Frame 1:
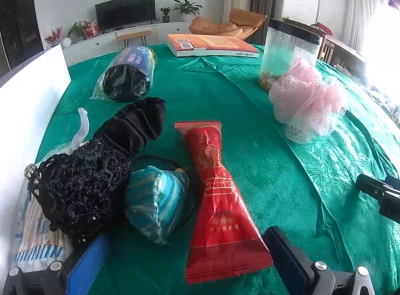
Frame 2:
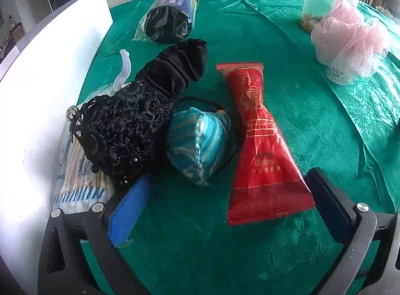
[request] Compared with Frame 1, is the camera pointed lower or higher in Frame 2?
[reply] lower
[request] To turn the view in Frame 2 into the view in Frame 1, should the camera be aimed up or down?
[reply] up
